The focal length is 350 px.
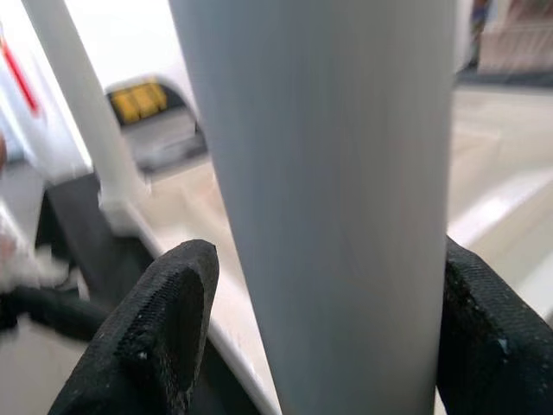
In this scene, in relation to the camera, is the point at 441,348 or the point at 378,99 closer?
the point at 378,99

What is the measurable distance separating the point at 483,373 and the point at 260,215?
4.6 cm

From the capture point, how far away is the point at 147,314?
0.064 m

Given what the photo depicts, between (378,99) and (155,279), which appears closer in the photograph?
(378,99)

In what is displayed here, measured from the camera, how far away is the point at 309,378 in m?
0.064

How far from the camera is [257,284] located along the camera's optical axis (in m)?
0.061

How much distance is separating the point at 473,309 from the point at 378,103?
41 millimetres

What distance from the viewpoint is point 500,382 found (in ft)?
0.185

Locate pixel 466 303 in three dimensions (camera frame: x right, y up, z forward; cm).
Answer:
(3.4, -1.8, 6.3)

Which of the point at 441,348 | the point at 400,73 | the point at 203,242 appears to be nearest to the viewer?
the point at 400,73

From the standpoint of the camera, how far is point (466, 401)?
0.062 metres

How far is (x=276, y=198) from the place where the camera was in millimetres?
52

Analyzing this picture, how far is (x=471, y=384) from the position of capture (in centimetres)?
6.1

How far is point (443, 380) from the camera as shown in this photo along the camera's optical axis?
0.218 feet

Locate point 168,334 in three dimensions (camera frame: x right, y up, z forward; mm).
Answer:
(-20, -24, 65)

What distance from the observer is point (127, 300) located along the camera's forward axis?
69 mm

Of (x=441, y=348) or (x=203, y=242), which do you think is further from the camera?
(x=203, y=242)

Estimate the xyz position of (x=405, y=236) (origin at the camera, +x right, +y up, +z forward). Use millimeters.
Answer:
(20, -5, 53)

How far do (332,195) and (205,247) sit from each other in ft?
0.167

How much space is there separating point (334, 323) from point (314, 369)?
0.038 feet

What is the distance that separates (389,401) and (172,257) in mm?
54

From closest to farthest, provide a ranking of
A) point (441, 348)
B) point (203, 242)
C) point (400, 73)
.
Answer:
point (400, 73), point (441, 348), point (203, 242)
